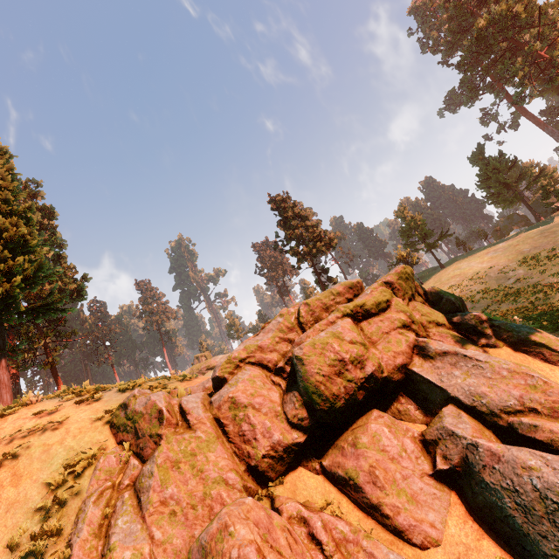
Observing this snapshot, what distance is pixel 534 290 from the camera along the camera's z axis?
23438 mm

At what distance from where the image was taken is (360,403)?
21.2 feet

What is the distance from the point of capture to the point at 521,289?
24828 mm

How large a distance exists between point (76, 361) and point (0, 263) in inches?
3237

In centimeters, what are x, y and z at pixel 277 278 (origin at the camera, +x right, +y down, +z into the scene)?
(-55, -33, 7000)

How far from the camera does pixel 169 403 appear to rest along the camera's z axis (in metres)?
6.59

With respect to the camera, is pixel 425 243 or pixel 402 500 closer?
pixel 402 500

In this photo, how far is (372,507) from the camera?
16.1 feet

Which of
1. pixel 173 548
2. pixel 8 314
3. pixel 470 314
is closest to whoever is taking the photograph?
pixel 173 548

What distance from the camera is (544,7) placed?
144ft

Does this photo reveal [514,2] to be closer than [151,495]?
No

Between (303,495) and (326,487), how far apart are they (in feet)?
1.54

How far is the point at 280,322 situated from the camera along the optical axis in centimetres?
805

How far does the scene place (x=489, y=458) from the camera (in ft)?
15.1

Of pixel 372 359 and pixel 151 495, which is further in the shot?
pixel 372 359

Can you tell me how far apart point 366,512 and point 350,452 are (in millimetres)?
933

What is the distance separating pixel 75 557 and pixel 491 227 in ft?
319

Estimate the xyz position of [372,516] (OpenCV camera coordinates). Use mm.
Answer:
(1637, 4173, 4918)

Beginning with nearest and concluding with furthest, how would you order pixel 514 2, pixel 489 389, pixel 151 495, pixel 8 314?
pixel 151 495
pixel 489 389
pixel 8 314
pixel 514 2

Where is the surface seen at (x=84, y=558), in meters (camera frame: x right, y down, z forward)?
(-3.14, 4.49, 4.50)

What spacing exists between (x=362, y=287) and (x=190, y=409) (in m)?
6.11

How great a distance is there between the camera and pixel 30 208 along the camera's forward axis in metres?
14.9

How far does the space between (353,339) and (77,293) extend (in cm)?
4291
